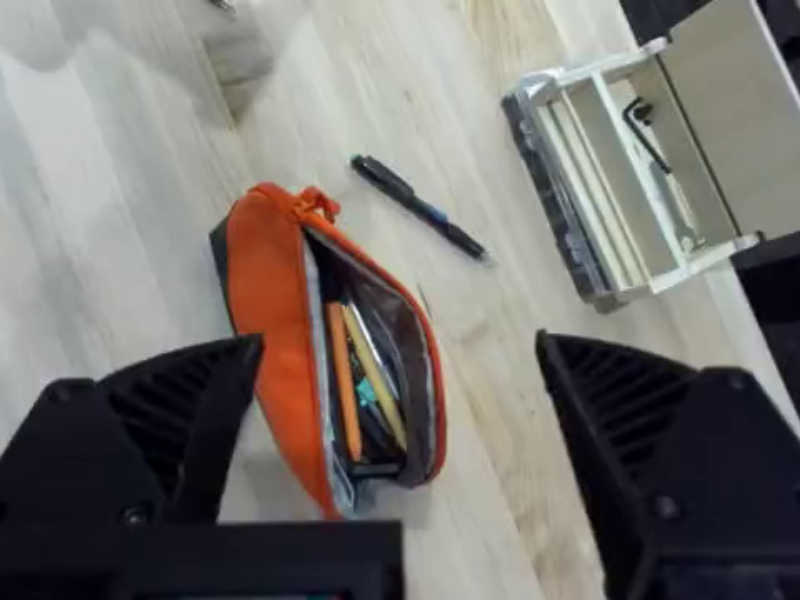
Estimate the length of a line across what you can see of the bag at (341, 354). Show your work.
True span ≈ 20.5 cm
Opposite edges: (284, 190), (385, 479)
Apparent span = √((385 − 284)² + (479 − 190)²) = 306 px
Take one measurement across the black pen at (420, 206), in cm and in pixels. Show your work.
True span ≈ 13.2 cm
Opposite edges: (354, 156), (486, 255)
Apparent span = √((486 − 354)² + (255 − 156)²) = 165 px
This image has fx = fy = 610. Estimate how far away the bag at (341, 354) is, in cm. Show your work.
Distance = focal length × true span / apparent span = 610 × 20.5 / 306 = 40.9 cm
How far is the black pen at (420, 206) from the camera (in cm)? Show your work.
Distance = focal length × true span / apparent span = 610 × 13.2 / 165 = 48.8 cm
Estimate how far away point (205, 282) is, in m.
0.43
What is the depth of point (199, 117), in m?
0.45
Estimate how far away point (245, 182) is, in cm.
45.3
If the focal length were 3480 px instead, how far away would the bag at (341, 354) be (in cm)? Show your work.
Distance = focal length × true span / apparent span = 3480 × 20.5 / 306 = 233.1 cm
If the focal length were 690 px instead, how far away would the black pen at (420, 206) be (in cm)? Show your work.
Distance = focal length × true span / apparent span = 690 × 13.2 / 165 = 55.2 cm
